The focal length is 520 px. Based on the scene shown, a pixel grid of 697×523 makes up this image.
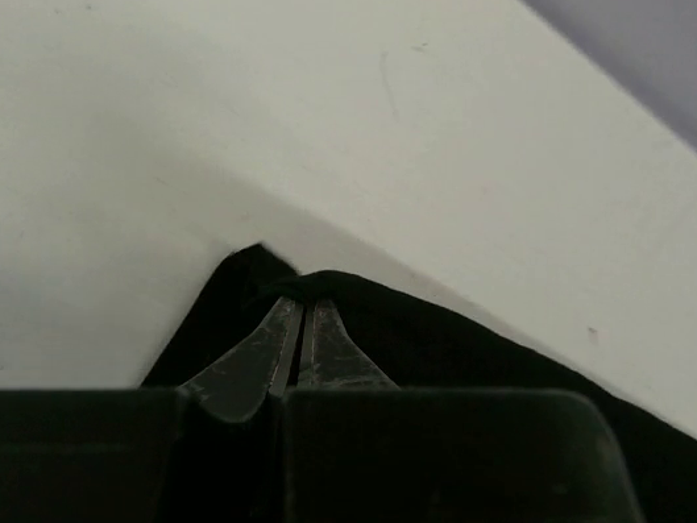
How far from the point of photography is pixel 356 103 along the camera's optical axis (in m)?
0.272

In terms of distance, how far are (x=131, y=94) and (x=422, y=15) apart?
173 mm

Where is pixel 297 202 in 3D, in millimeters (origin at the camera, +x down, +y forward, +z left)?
(-29, 251, 25)

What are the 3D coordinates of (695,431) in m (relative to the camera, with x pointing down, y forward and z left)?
(0.108, 0.339, -0.221)

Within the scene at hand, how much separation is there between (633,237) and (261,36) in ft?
0.863

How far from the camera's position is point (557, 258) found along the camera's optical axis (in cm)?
31.3

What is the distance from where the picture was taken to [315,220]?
25.4 cm

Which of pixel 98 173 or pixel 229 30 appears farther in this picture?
pixel 229 30

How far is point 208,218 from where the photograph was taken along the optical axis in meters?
0.232

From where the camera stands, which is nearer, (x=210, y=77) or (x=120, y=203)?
(x=120, y=203)

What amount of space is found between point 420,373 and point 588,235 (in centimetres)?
15.7

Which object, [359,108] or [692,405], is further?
[692,405]

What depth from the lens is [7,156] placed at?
0.666 ft

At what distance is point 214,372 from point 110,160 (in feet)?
0.545

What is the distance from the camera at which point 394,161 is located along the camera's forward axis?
27.6 cm

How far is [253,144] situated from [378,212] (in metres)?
0.072

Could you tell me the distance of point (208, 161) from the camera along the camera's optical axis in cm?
23.6

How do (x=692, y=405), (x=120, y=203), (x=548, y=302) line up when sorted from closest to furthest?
(x=120, y=203) → (x=548, y=302) → (x=692, y=405)

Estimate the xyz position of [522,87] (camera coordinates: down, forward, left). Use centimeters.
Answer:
(-10.8, 32.1, -10.8)

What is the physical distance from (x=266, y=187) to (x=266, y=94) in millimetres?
48

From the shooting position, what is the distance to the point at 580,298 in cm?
31.6

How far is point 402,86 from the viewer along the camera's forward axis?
286mm

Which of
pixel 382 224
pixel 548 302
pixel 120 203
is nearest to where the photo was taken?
pixel 120 203
